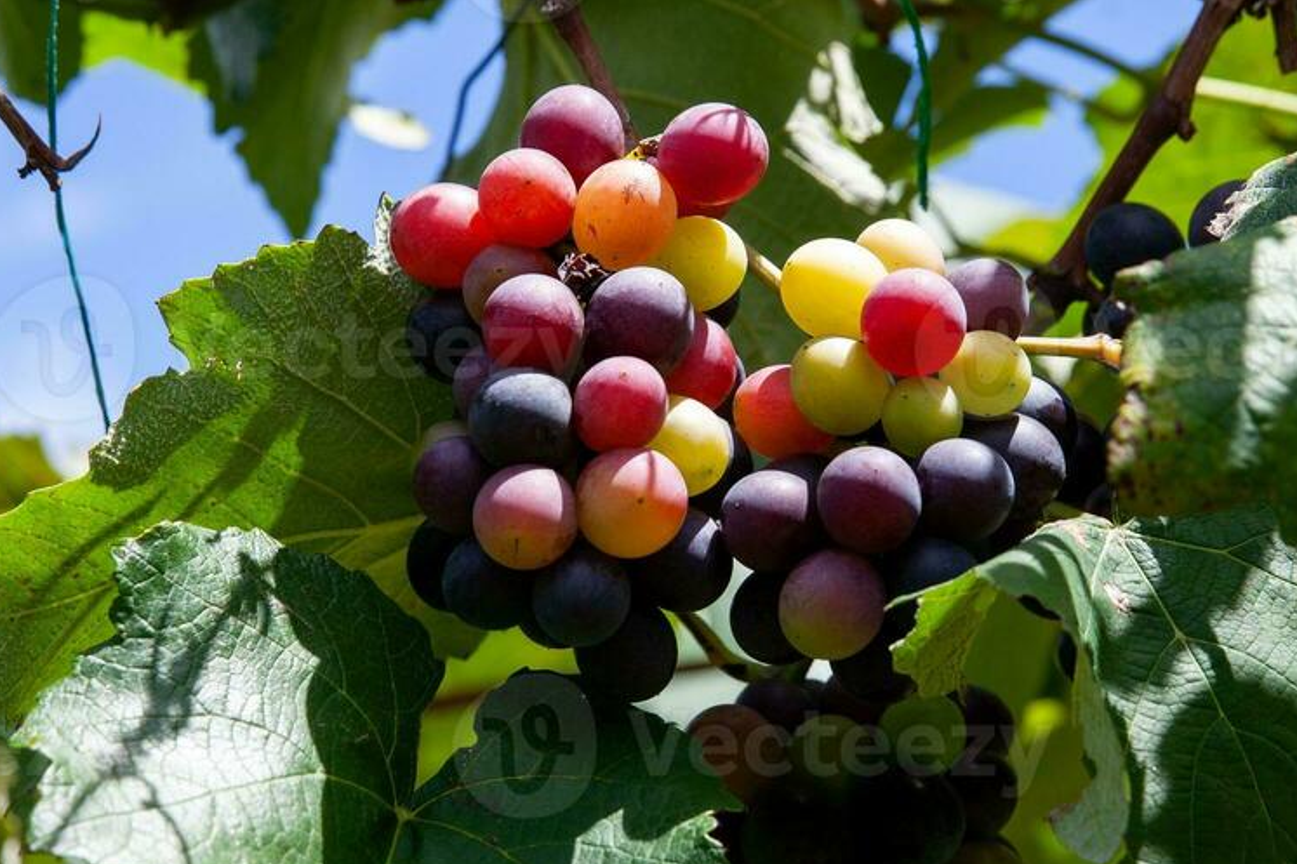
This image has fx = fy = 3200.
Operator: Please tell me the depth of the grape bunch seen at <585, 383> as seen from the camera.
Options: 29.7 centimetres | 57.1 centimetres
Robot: 57.1 centimetres
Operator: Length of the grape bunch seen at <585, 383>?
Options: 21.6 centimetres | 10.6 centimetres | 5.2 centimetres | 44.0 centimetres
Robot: 10.6 centimetres
